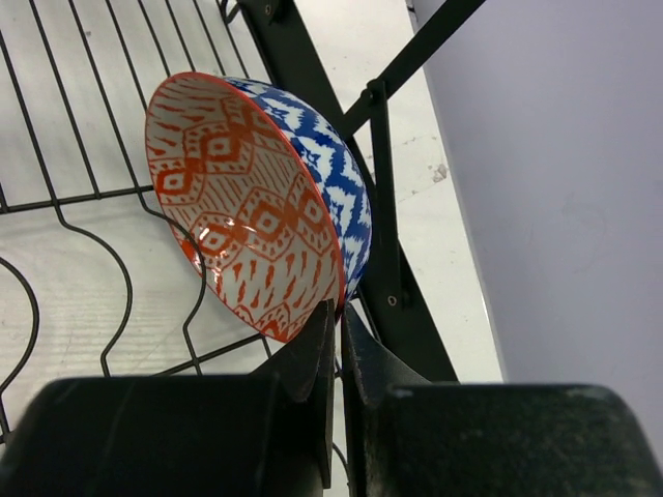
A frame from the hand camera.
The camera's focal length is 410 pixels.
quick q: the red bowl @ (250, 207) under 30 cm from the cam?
Yes
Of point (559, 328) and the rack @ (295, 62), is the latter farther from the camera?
No
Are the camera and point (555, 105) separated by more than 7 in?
Yes
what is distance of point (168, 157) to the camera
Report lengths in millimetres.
194 mm
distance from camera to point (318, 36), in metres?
0.343 m
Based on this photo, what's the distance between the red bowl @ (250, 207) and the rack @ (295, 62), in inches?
4.2 in
